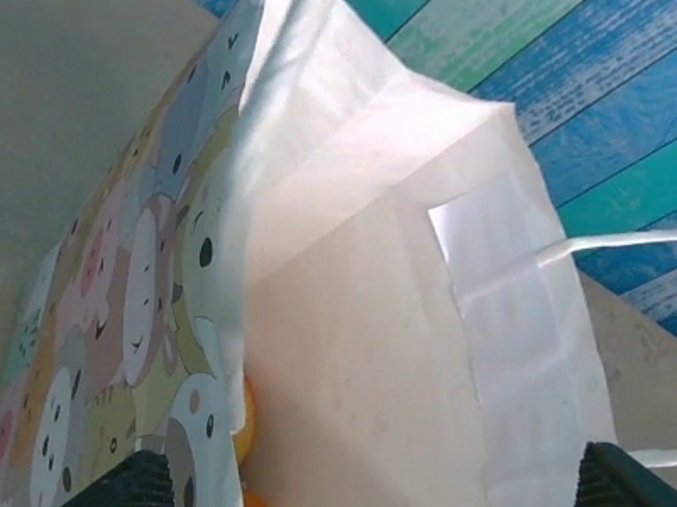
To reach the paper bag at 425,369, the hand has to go right.
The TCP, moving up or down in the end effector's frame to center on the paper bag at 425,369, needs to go 0.094 m down.
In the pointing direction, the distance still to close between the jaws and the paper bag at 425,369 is 0.151 m.
